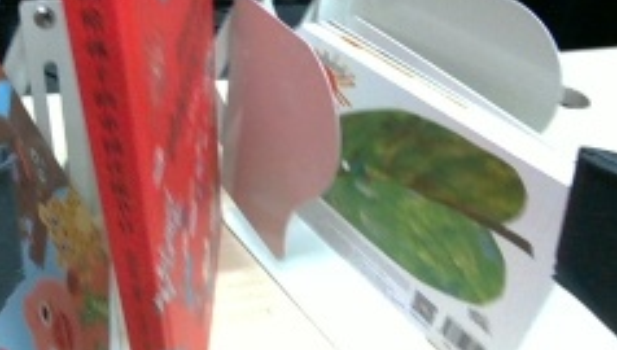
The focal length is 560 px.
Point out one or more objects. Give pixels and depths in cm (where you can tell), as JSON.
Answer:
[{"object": "red book", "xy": [136, 76]}, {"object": "white rack", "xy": [452, 22], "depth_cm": 27.5}]

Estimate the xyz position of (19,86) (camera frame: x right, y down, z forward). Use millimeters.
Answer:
(-137, -41, 249)

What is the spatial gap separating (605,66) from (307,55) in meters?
0.538

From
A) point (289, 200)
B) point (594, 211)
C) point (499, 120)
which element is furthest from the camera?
point (289, 200)

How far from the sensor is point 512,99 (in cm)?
26.0

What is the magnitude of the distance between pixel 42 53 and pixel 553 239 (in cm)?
23.6

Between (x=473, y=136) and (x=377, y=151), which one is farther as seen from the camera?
(x=377, y=151)

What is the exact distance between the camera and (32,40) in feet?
0.774

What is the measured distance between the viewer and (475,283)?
0.940 feet

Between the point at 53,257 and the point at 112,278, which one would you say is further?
the point at 112,278

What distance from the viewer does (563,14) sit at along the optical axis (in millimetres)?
1795

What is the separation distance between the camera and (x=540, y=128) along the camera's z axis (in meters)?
0.252

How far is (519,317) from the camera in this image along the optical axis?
27.5cm

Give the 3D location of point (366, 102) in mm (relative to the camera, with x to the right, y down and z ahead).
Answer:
(29, -38, 294)

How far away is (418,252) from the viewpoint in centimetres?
30.6

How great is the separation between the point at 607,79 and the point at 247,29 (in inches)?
19.46

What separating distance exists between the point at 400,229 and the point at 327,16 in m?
0.124

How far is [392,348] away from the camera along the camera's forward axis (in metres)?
0.310
